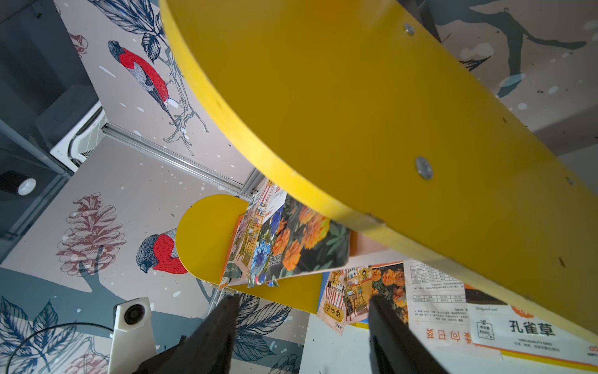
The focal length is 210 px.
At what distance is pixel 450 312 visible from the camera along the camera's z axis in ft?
0.942

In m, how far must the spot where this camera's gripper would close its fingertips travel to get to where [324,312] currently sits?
0.496

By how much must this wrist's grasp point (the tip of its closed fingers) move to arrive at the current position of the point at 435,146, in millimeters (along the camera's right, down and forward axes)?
(72, -70, 18)

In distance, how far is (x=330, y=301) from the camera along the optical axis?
51.7 centimetres

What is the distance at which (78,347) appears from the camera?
59.2 cm

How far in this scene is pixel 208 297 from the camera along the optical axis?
763mm

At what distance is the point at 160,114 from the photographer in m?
0.647

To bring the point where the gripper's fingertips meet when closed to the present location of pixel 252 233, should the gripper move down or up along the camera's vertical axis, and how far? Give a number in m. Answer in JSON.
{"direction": "down", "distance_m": 0.022}

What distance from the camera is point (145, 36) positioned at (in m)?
0.447

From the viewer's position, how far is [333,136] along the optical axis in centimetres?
7.8

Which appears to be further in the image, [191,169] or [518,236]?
[191,169]

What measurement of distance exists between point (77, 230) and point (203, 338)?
2.934ft

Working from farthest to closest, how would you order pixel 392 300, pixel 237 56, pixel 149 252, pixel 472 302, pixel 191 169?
pixel 191 169, pixel 149 252, pixel 392 300, pixel 472 302, pixel 237 56

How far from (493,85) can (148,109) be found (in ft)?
2.791

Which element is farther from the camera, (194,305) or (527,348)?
(194,305)

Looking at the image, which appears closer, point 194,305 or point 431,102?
point 431,102

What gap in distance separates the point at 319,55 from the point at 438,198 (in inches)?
3.16

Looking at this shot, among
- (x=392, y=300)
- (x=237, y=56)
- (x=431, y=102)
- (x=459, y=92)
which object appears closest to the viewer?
(x=237, y=56)

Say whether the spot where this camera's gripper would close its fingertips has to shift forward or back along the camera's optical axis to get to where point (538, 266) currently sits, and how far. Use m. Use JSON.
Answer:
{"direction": "forward", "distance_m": 0.025}

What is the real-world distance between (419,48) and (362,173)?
143 mm

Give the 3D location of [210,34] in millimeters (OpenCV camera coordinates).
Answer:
(-29, -45, 68)

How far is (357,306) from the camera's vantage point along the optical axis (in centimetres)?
43.4

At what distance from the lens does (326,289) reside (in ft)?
1.838

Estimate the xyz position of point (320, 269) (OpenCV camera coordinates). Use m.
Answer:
(0.012, 0.045, 0.120)

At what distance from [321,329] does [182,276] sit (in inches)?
20.58

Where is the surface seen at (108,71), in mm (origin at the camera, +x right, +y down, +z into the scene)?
(-501, -277, 549)

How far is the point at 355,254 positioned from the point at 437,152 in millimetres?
66
